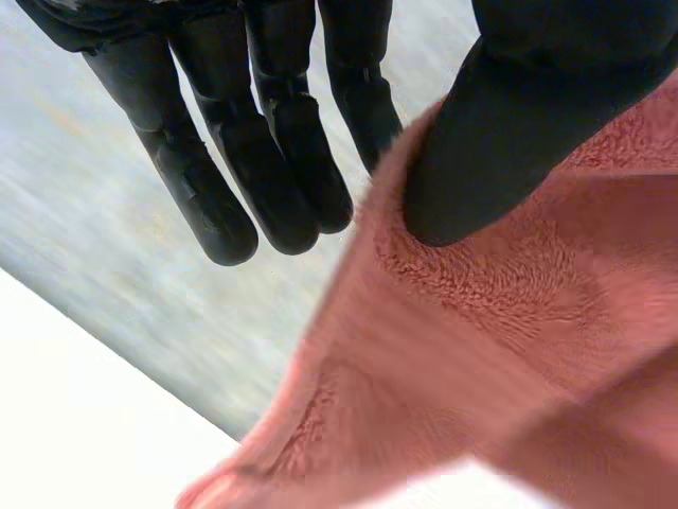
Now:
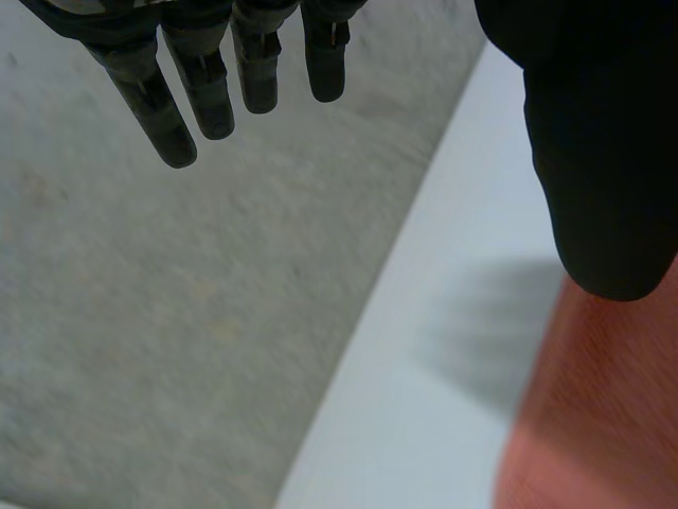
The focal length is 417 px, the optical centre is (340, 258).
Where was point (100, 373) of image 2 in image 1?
[226, 308]
